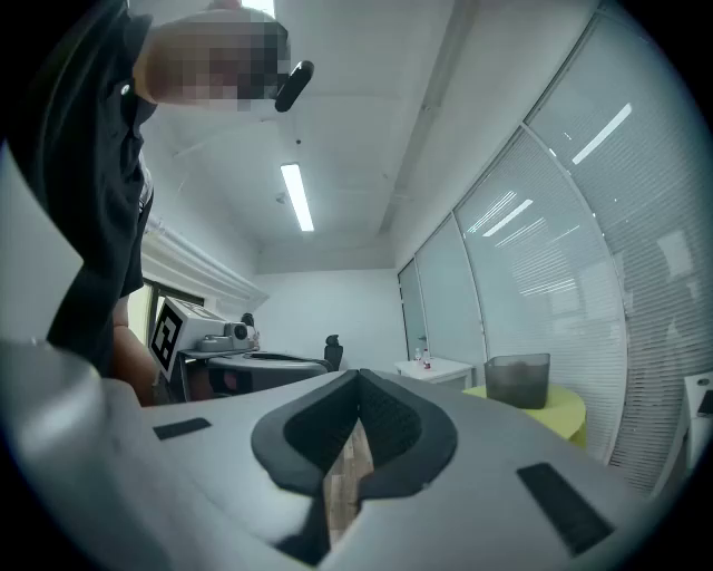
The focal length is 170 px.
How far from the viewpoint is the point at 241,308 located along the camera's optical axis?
3009 mm

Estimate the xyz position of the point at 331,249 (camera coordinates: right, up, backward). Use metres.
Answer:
(-0.626, 0.840, -3.731)

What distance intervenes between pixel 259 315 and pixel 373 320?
234.7 cm

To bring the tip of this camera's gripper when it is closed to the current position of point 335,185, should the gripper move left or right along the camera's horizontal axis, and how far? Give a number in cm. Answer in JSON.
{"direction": "left", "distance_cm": 37.8}

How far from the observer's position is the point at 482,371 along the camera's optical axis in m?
1.263

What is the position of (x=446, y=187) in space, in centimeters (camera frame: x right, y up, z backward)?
(101.9, 115.4, -168.7)

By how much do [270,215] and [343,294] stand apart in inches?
83.84

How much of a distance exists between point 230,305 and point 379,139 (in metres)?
3.626

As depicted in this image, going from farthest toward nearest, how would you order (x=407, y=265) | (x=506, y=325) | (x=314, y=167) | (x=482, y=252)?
(x=407, y=265)
(x=314, y=167)
(x=482, y=252)
(x=506, y=325)

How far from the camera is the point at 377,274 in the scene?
365.4 cm

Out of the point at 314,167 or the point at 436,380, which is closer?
the point at 436,380

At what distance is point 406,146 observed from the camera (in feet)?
5.883

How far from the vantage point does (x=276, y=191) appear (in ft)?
7.798

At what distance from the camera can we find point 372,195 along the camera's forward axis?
2839mm

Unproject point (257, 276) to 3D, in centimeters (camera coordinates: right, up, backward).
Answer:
(-221.5, 22.8, -336.9)

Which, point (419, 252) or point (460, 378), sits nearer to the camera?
point (460, 378)

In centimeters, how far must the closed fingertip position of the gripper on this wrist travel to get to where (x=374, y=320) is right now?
331.3

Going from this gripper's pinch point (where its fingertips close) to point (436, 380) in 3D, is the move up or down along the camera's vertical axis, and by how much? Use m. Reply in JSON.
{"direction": "down", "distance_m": 0.789}

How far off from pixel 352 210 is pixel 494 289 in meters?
2.805

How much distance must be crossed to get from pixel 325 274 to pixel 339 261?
425 mm

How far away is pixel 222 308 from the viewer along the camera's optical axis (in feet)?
8.073

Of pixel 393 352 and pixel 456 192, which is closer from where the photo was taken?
pixel 456 192

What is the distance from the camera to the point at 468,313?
152.0cm

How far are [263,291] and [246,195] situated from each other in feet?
5.801

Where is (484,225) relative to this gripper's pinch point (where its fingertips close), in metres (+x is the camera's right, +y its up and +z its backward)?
(1.121, 0.594, -1.152)

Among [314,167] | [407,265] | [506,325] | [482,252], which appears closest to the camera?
[506,325]

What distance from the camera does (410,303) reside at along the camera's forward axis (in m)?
3.050
